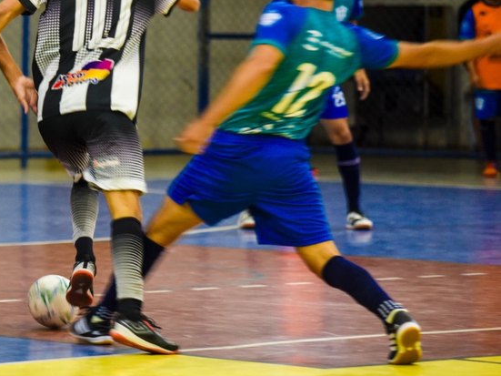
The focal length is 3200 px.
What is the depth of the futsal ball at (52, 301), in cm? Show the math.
Edges: (52, 274), (52, 329)
Real size ≈ 24.8 cm
Apparent size = 329 − 274 = 55 px
Depth = focal length × real size ÷ apparent size = 3200 × 24.8 ÷ 55 = 1442.9 cm
